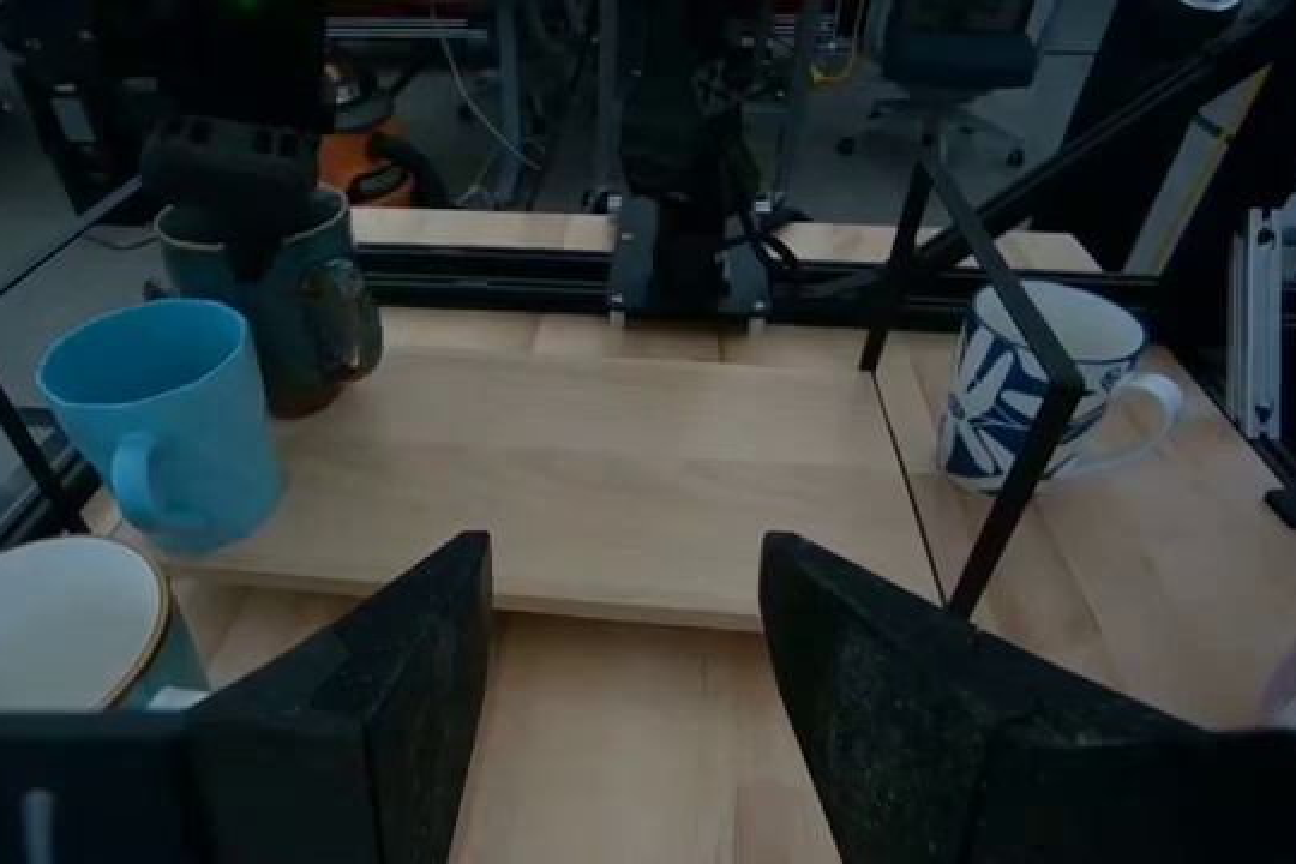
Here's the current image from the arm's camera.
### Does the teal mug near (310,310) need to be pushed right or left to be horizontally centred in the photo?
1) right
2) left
1) right

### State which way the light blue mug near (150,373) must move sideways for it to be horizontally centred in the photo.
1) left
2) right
2) right

